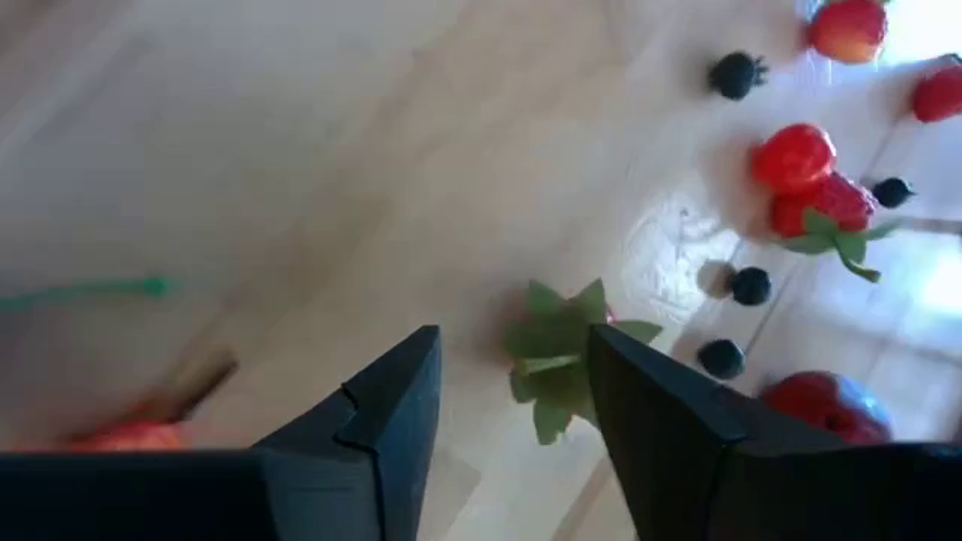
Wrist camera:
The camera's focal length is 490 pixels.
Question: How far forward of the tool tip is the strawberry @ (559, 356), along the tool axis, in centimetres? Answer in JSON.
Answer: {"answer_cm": 1.1}

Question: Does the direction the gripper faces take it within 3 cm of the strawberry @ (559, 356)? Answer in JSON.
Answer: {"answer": true}

